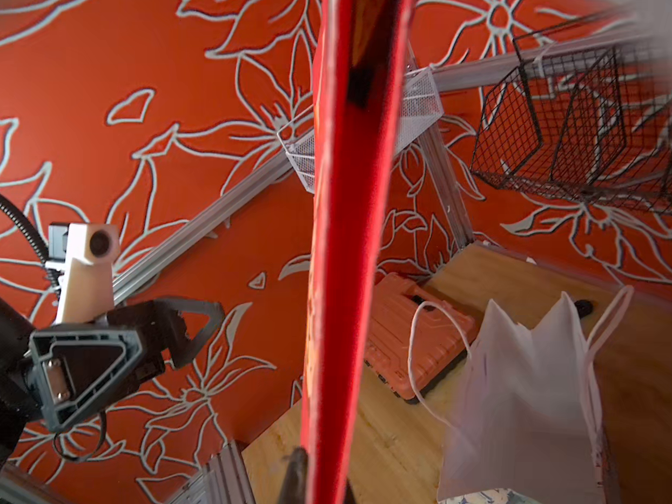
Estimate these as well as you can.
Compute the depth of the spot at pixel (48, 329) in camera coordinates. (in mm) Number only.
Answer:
258
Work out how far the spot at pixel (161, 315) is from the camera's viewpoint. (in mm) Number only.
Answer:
328
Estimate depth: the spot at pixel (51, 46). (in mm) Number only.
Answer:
502
